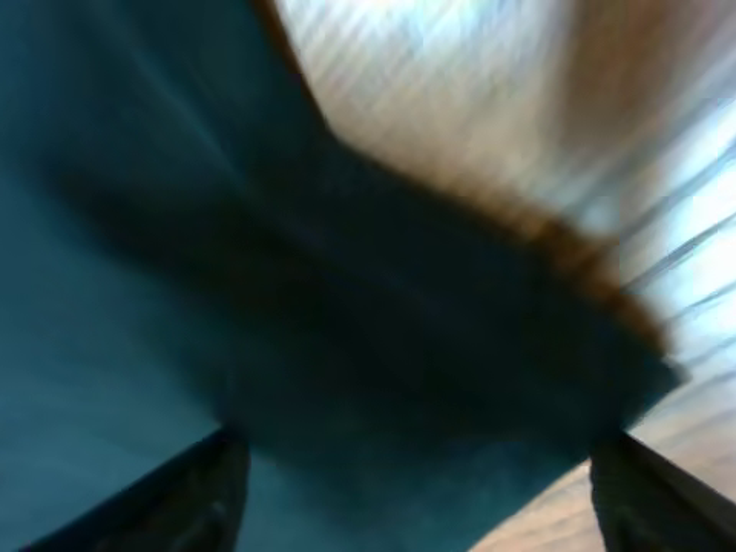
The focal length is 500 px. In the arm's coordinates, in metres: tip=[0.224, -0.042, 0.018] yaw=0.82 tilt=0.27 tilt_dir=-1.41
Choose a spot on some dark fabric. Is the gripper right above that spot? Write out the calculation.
Dark fabric: pixel (197, 273)
Where the gripper would land: (436, 361)
Error right in the picture ≈ -0.054 m
Error up in the picture ≈ 0.020 m
Picture right, in the arm's axes = (cos(yaw), sin(yaw)) = (cos(0.82), sin(0.82)) = (0.682, 0.731)
Picture up, in the arm's axes = (-sin(yaw), cos(yaw)) = (-0.731, 0.682)
Move = error right × picture right + error up × picture up = -0.054 × (0.682, 0.731) + 0.020 × (-0.731, 0.682) = (-0.051, -0.026) m
Target = tip + move = (0.224, -0.042) + (-0.051, -0.026) = (0.173, -0.068) m
Length of the move = √((-0.051)² + (-0.026)²) = 0.057 m
Lined up (within 0.02 m)? 0.057 ≥ 0.02, so no
